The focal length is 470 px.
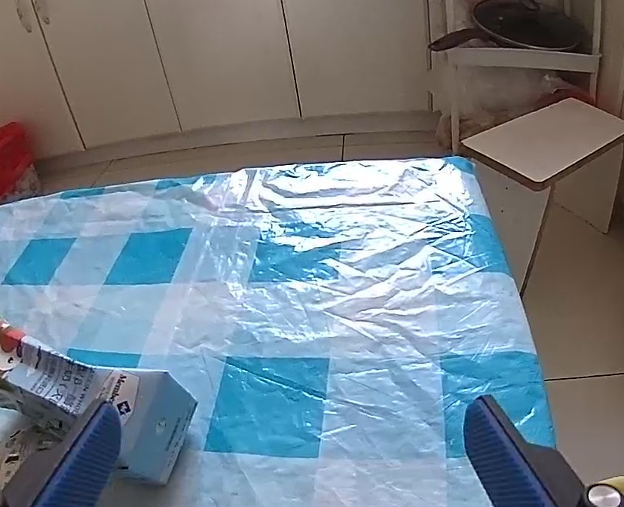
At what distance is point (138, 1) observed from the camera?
1.049 m

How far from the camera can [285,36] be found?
1.104 m

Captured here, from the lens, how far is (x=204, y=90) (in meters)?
1.221

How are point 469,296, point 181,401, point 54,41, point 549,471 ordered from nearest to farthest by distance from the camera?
point 549,471 < point 181,401 < point 469,296 < point 54,41

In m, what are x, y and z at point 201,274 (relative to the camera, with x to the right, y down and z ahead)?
(-0.070, 0.013, 0.288)

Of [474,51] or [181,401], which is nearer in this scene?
[181,401]

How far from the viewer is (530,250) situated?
2.273 feet

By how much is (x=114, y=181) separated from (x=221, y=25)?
55.6 cm

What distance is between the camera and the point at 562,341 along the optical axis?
2.254 feet

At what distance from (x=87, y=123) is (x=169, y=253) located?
1235 millimetres

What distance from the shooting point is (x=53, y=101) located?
48.95 inches

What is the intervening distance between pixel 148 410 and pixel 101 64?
1300 millimetres

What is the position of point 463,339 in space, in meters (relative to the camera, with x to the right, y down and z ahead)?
(0.077, 0.042, 0.222)

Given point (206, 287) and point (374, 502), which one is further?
point (206, 287)

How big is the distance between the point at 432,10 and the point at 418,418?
1088 millimetres

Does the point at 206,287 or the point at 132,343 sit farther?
the point at 206,287

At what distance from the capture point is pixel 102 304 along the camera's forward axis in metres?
0.280

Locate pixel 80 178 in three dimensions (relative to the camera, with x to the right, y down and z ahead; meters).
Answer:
(-0.746, -0.253, 1.358)

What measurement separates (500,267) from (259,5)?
3.436 feet

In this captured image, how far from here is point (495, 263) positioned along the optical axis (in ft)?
0.852

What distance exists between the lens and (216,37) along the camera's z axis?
43.95 inches

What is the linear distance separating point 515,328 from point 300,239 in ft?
0.479

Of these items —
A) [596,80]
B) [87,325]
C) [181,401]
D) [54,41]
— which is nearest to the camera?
[181,401]
